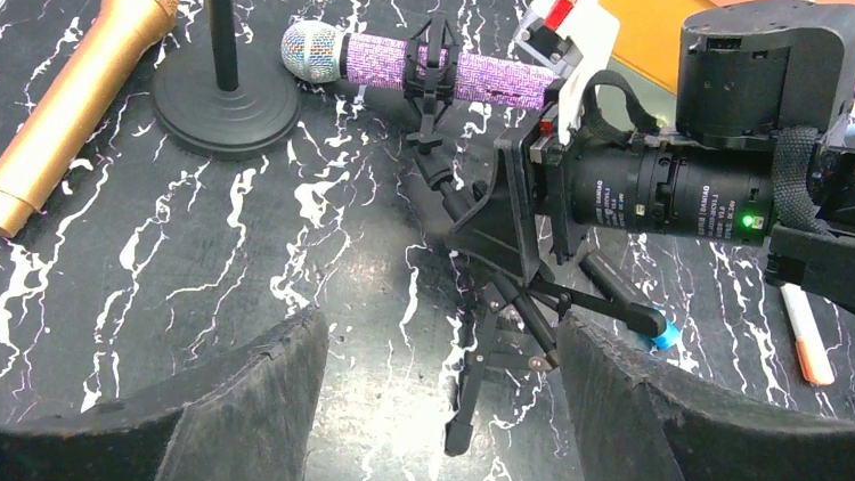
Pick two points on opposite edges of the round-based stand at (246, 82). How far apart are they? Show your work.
Real size ~ 10.2 cm
Opposite edges: (179, 49), (299, 108)
Size in the image = sqrt((299 - 179)**2 + (108 - 49)**2) = 134 px
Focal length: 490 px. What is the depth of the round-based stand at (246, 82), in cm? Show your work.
Depth = focal length * real size / size in the image = 490 * 10.2 / 134 = 37.3 cm
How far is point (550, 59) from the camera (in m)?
0.267
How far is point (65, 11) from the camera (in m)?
0.389
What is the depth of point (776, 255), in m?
0.228
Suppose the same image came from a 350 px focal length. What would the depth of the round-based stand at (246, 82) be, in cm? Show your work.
Depth = focal length * real size / size in the image = 350 * 10.2 / 134 = 26.6 cm
